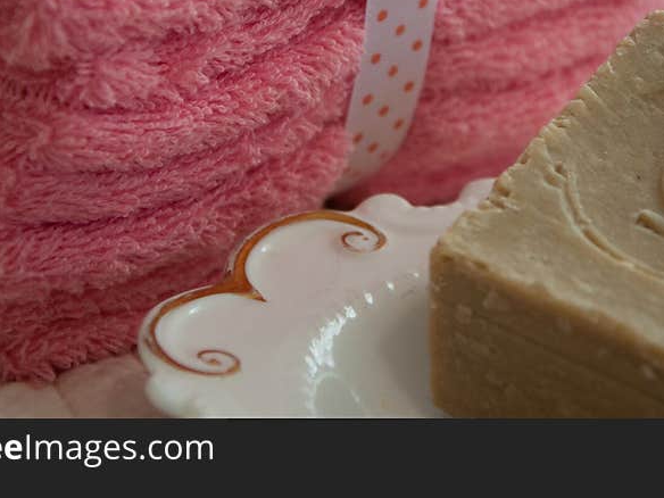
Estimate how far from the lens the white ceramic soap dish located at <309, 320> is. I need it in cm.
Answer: about 41.8 centimetres
